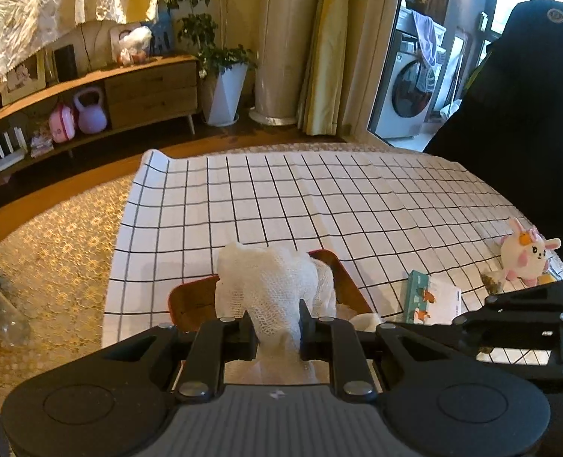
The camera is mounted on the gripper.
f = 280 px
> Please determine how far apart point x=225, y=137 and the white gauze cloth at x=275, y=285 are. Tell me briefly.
About 1.60 meters, straight-line.
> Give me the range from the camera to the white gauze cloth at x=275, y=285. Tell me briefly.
The camera is 0.12 meters from the white gauze cloth at x=275, y=285.
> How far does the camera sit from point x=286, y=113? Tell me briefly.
I'd say 1.69 meters.
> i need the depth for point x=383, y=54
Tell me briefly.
It's roughly 1.29 meters from the lens.
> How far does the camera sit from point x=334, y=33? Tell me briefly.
Maybe 1.24 meters.
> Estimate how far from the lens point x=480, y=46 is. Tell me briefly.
The depth is 1.70 meters.
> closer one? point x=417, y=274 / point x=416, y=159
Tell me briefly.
Point x=417, y=274, it seems.
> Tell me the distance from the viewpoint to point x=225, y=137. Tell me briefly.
Approximately 1.58 meters.
